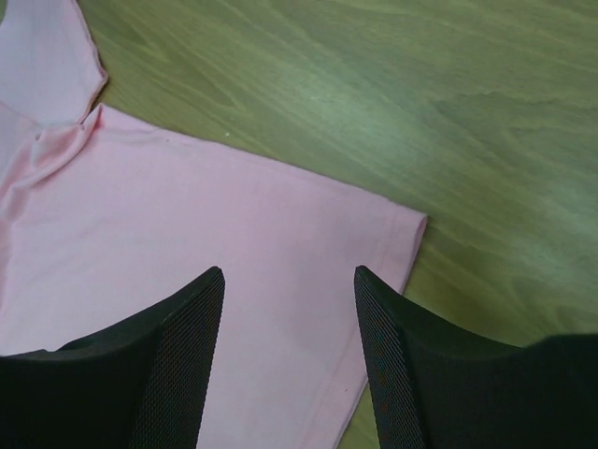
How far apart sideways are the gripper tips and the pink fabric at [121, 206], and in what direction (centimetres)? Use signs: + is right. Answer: -14.7
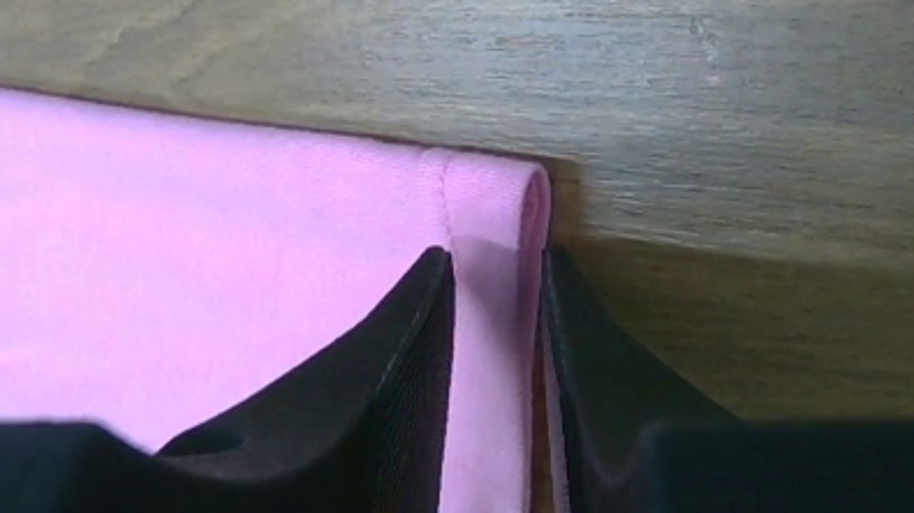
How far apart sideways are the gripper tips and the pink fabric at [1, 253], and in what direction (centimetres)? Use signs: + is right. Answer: -13.0
